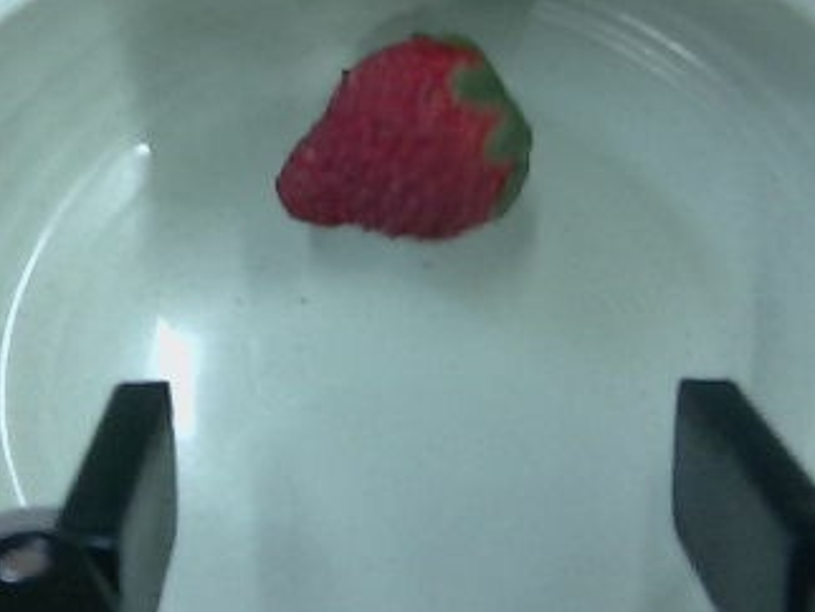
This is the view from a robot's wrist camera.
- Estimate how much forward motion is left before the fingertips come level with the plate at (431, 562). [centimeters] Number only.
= 4.7
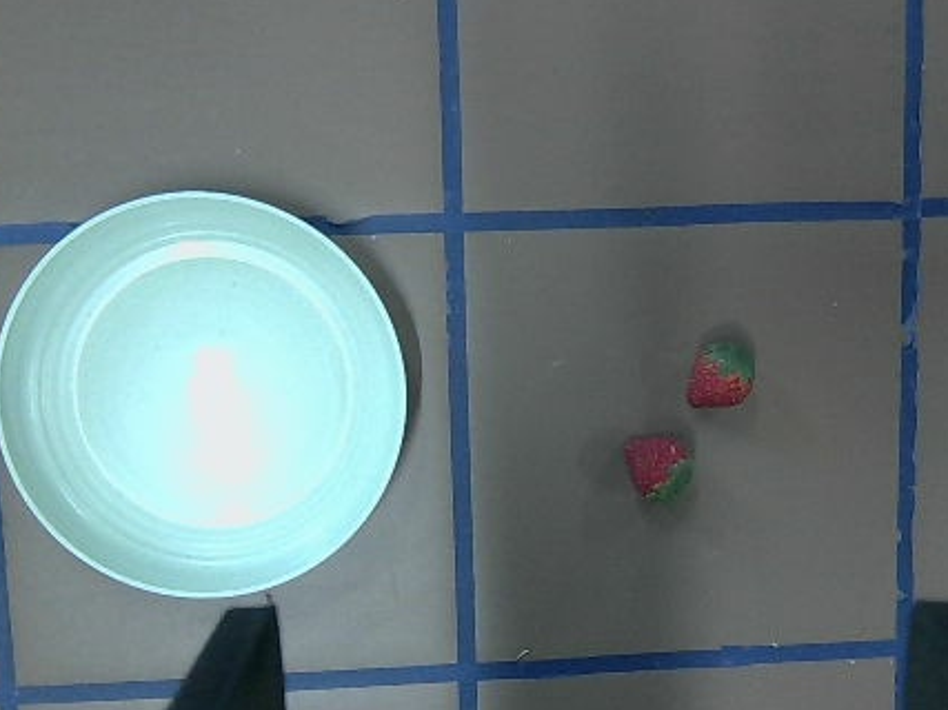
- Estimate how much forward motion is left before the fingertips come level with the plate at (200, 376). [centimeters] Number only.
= 35.4
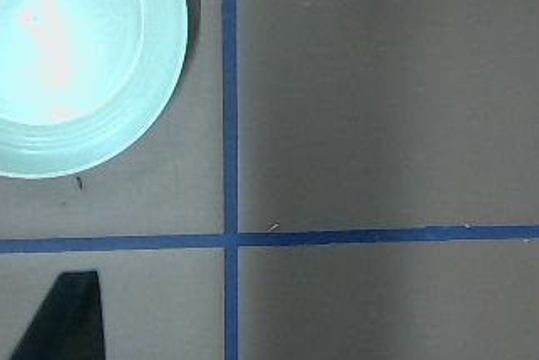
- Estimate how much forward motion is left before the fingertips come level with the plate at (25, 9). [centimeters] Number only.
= 34.2
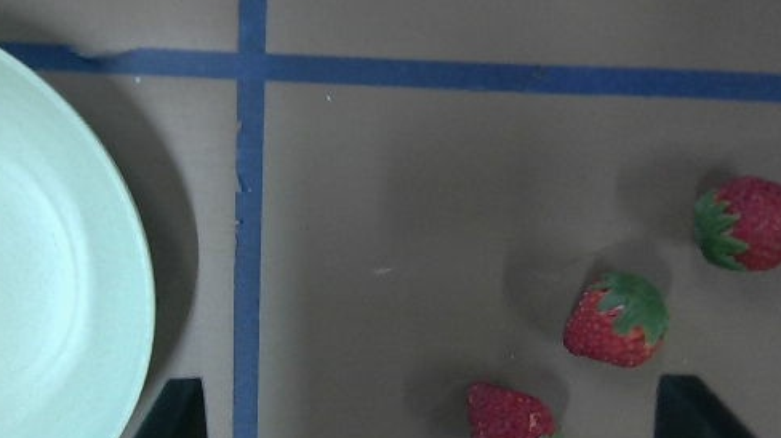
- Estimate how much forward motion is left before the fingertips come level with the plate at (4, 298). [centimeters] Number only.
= 11.3
